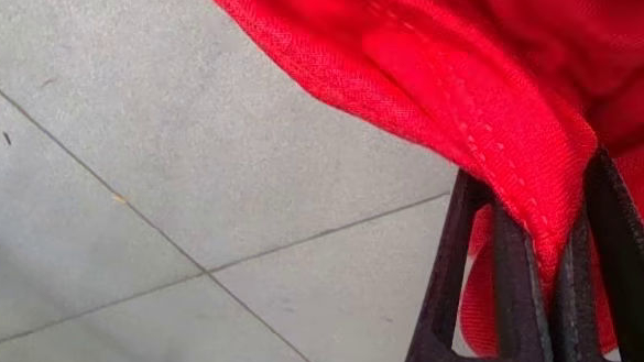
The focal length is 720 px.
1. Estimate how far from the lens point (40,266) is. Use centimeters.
about 96.6 centimeters
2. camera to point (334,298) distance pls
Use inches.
about 36.0 inches
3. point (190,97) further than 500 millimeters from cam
yep
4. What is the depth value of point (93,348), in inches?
about 43.2 inches
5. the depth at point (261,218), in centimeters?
about 83.2 centimeters
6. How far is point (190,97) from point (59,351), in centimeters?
about 56.0 centimeters
